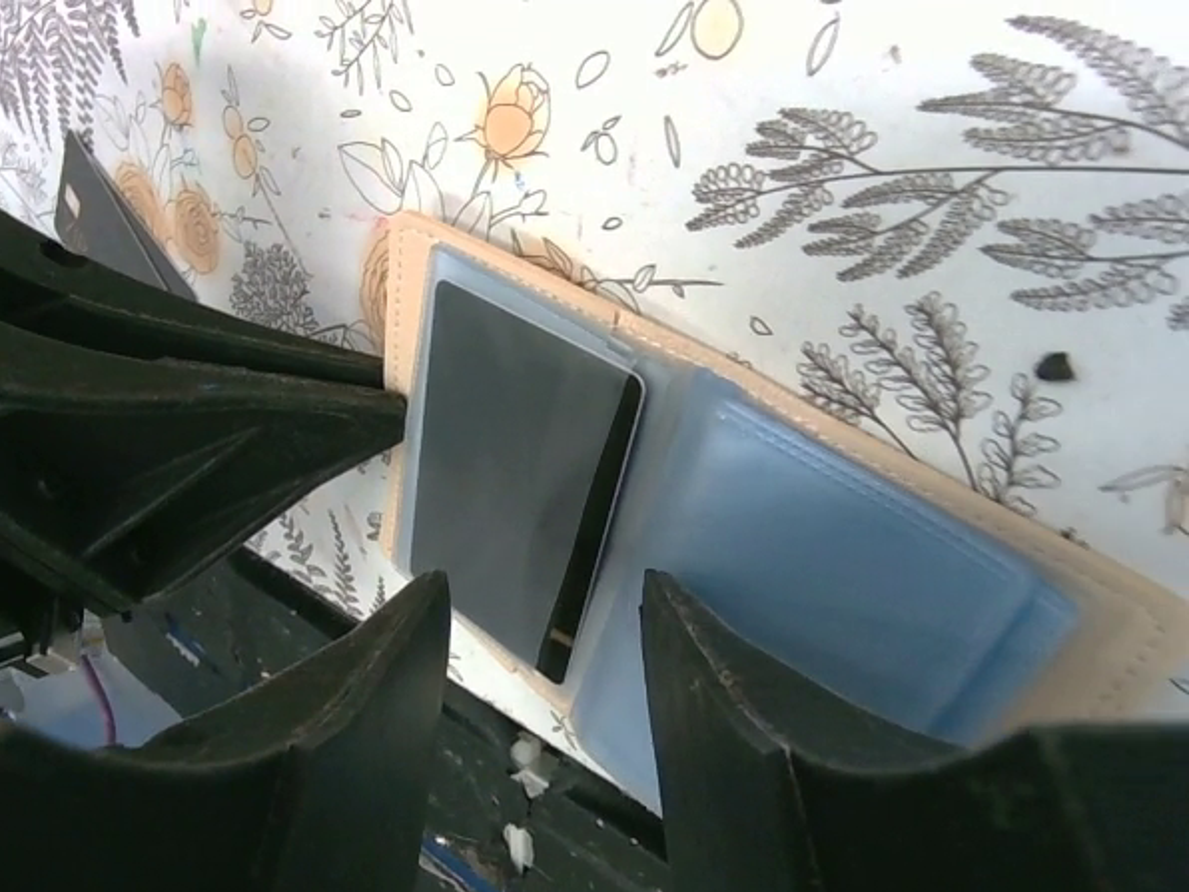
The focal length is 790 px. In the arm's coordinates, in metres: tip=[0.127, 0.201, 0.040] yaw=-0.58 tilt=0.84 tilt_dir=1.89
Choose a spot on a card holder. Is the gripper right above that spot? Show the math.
Card holder: at (946, 613)
Where the gripper would land: (614, 551)
Gap right in the picture ≈ 0.065 m
Gap up in the picture ≈ 0.010 m (measured parallel to the ground, though from here the point appears below the landing spot)
Picture right, in the arm's axes = (cos(yaw), sin(yaw)) = (cos(-0.58), sin(-0.58)) = (0.836, -0.548)
Picture up, in the arm's axes = (-sin(yaw), cos(yaw)) = (0.548, 0.836)
Move = gap right · picture right + gap up · picture up = 0.065 · (0.836, -0.548) + 0.010 · (0.548, 0.836) = (0.060, -0.027) m
Target = tip + move = (0.127, 0.201) + (0.060, -0.027) = (0.187, 0.174) m
Distance to move = √(0.060² + (-0.027)²) = 0.066 m
Lined up (within 0.02 m)? 0.066 ≥ 0.02, so no
